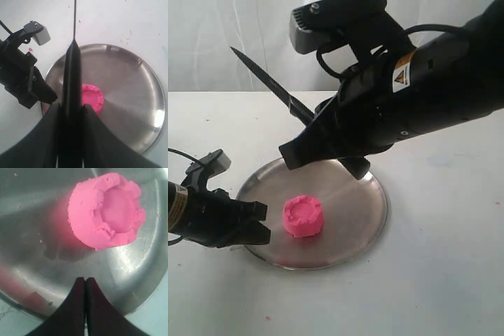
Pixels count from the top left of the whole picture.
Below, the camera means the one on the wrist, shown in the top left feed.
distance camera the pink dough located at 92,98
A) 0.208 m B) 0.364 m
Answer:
B
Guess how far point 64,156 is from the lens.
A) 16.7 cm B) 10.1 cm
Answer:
B
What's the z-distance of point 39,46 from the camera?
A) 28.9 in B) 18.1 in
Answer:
B
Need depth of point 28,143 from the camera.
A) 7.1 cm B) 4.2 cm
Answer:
A
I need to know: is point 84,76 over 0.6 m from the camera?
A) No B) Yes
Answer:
A
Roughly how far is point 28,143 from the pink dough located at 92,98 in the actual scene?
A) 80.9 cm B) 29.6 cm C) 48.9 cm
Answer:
B
